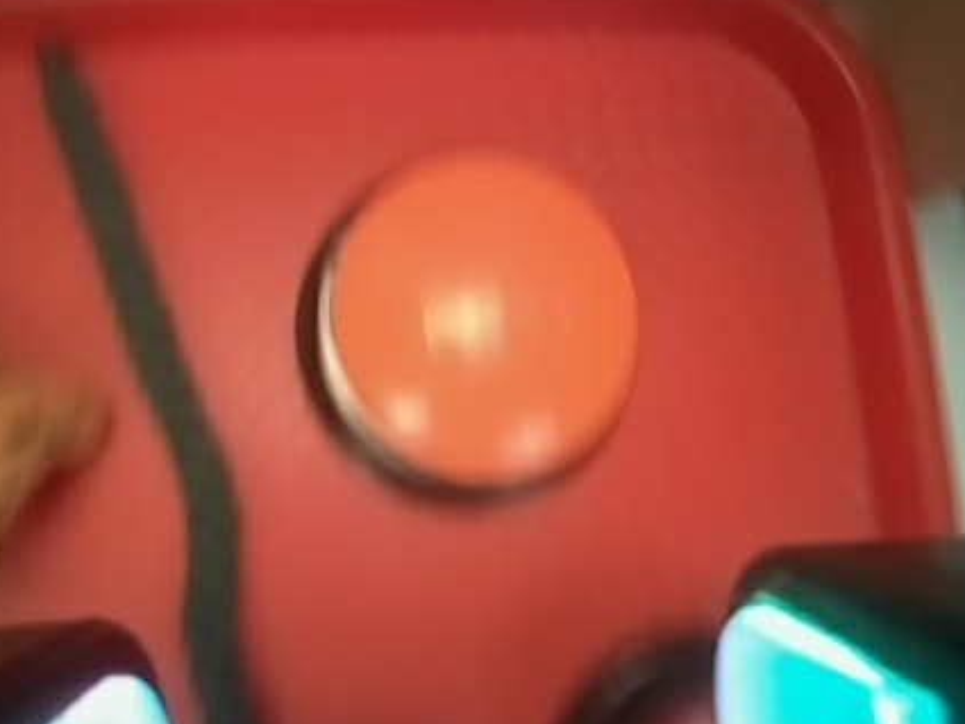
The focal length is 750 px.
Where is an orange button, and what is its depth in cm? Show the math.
Location: (475, 302)
Opposite edges: (319, 320), (636, 320)
Span in pixels = 636 - 319 = 317 px
True span: about 7.2 cm
Distance = focal length * true span / span in pixels = 750 * 7.2 / 317 = 17.0 cm
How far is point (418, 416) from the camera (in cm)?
16.1
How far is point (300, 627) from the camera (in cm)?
18.6
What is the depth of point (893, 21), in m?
0.199
